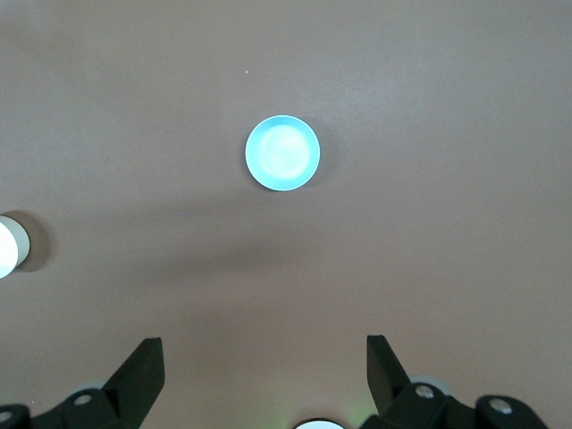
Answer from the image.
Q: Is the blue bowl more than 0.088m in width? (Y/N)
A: Y.
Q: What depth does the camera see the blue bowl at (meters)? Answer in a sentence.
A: The image puts the blue bowl at a depth of 0.594m.
